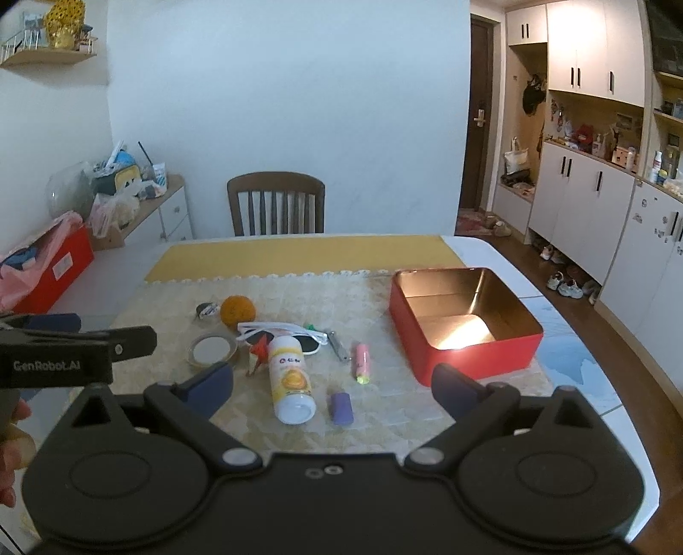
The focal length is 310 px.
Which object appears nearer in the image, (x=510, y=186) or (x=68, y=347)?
(x=68, y=347)

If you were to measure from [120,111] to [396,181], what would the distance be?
1324 mm

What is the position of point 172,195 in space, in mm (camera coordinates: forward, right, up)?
(1102, -643, 381)

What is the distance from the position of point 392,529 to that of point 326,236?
72.3 centimetres

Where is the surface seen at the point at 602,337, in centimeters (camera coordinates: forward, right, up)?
(143.7, 166.7, -28.7)

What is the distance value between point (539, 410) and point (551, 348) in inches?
18.05

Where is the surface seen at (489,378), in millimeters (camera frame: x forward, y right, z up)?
(375, 206, -115)

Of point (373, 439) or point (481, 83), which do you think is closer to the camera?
point (373, 439)

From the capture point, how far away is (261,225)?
1.36m

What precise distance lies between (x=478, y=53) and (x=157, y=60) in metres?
2.82

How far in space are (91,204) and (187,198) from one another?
50.8cm

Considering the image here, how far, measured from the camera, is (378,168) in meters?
1.32

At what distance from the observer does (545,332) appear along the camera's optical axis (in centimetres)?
45.1

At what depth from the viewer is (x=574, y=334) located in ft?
1.46

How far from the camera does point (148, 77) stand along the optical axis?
3.129 feet

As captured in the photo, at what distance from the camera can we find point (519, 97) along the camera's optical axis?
2279 mm

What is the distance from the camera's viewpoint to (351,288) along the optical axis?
0.56m

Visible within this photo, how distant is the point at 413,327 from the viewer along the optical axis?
389 millimetres

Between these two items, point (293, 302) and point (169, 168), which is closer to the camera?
point (293, 302)

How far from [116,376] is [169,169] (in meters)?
1.15

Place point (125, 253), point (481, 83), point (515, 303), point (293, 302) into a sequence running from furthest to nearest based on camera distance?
point (481, 83) > point (125, 253) > point (293, 302) > point (515, 303)

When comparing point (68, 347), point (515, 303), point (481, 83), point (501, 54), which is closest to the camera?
point (68, 347)

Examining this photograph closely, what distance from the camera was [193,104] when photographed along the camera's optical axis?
3.504ft
